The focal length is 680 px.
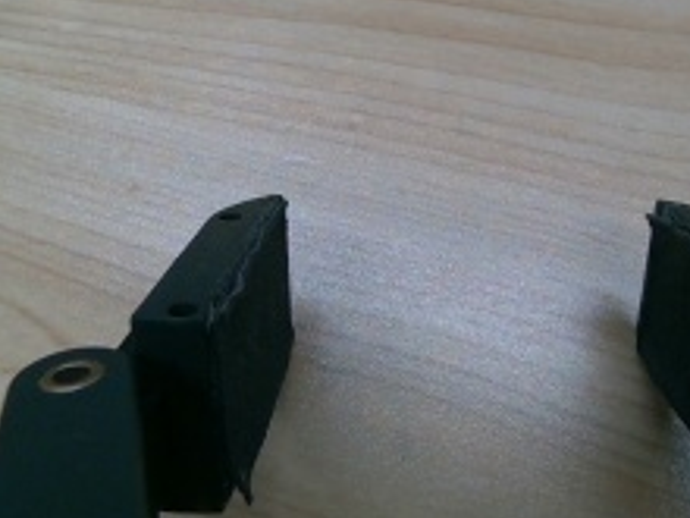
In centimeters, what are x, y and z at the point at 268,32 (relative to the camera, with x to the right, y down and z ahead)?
(-1.6, -4.7, 14.1)

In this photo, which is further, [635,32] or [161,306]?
[635,32]

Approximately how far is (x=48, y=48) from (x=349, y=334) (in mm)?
88

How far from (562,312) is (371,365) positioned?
1.27 inches

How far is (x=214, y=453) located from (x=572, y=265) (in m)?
0.068

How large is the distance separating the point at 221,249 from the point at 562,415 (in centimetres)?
5.7

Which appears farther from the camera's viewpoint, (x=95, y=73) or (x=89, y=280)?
(x=95, y=73)

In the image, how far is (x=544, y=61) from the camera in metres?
0.132

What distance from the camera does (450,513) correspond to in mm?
97

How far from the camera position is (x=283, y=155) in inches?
4.99

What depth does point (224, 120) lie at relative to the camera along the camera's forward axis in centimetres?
13.2

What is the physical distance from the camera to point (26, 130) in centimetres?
13.4

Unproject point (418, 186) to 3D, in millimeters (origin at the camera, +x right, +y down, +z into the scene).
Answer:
(13, -13, 122)

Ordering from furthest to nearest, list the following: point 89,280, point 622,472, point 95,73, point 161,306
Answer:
point 95,73
point 89,280
point 622,472
point 161,306

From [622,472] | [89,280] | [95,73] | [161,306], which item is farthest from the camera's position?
[95,73]

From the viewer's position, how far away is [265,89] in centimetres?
13.4

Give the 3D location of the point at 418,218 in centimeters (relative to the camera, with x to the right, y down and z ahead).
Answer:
(1.3, -0.7, 11.9)

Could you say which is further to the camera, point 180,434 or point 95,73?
point 95,73

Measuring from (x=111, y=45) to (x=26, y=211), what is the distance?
4.0 centimetres

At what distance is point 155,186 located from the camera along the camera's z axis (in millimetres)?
126

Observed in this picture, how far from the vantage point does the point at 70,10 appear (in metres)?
0.147

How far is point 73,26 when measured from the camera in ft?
0.476

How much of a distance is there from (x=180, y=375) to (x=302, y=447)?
39 millimetres
